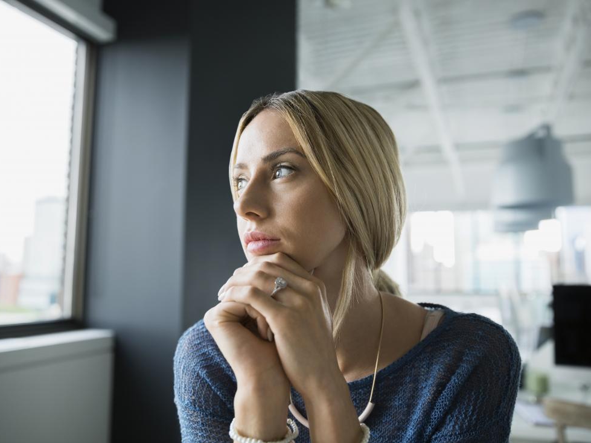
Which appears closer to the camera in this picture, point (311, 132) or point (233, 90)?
point (311, 132)

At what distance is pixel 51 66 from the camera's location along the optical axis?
237cm

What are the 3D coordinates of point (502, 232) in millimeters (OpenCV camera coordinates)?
(1746, 94, 3979)

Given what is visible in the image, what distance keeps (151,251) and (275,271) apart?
141 centimetres

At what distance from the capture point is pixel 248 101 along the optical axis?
2559 millimetres

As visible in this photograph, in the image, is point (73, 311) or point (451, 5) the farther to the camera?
point (451, 5)

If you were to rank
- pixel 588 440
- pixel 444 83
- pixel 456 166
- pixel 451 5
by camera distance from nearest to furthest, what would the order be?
1. pixel 588 440
2. pixel 451 5
3. pixel 444 83
4. pixel 456 166

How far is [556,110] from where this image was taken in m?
6.87

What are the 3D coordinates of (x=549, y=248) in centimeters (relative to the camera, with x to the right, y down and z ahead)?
(589, 64, 1091)

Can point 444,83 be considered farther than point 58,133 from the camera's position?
Yes

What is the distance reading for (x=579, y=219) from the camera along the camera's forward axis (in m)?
10.8

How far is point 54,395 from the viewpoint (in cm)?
199

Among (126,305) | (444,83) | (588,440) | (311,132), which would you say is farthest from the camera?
(444,83)

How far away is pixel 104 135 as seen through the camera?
2.43m

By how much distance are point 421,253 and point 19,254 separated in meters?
11.1

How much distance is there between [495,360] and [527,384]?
155 centimetres

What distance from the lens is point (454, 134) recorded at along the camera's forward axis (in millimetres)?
9235

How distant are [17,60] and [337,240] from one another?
6.32 ft

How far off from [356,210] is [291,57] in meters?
2.13

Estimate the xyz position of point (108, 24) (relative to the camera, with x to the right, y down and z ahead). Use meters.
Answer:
(-0.93, -0.98, 2.41)

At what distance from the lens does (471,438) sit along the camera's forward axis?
984mm

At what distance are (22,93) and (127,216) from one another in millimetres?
724

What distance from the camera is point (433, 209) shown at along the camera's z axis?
37.6ft
